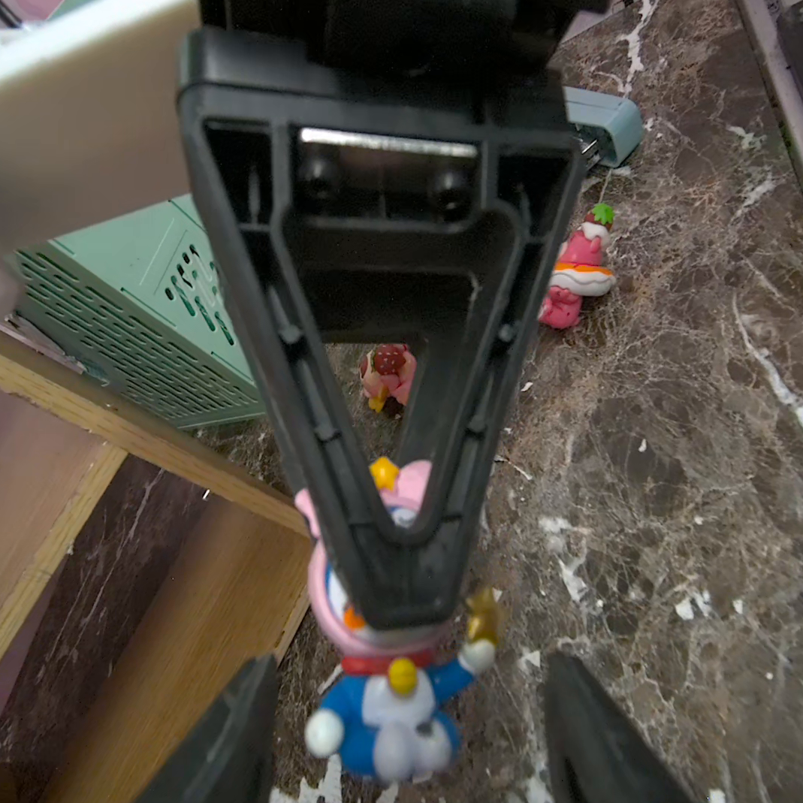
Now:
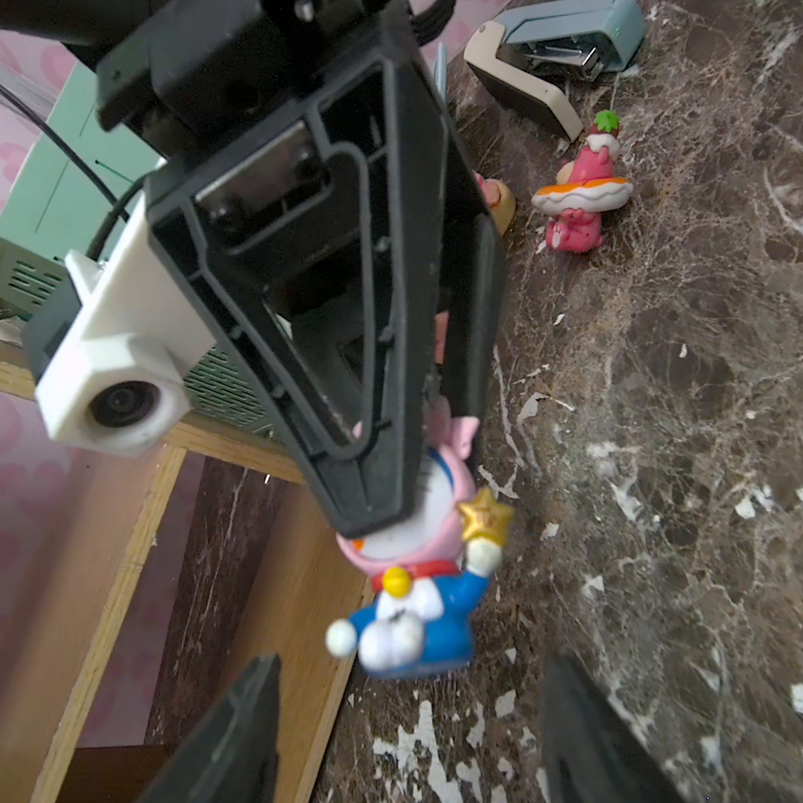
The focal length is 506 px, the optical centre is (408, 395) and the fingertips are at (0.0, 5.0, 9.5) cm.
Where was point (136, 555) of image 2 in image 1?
[46, 562]
